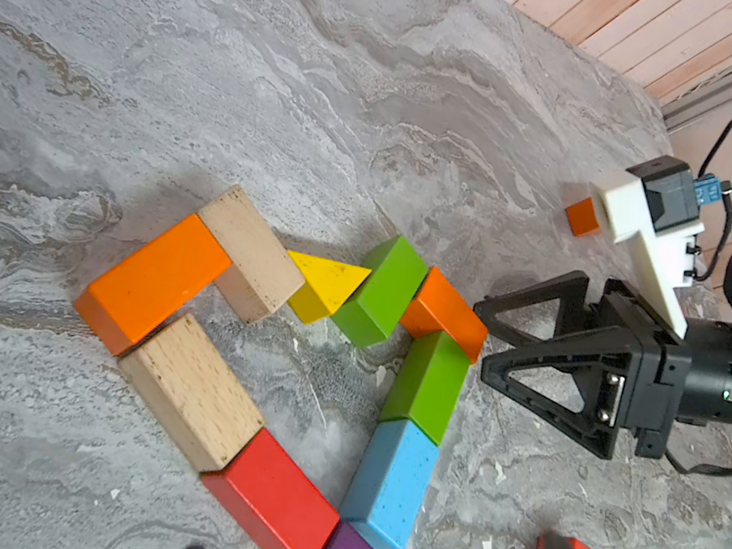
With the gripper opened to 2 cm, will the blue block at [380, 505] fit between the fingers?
no
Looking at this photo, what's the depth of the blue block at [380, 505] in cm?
roughly 27.5 cm
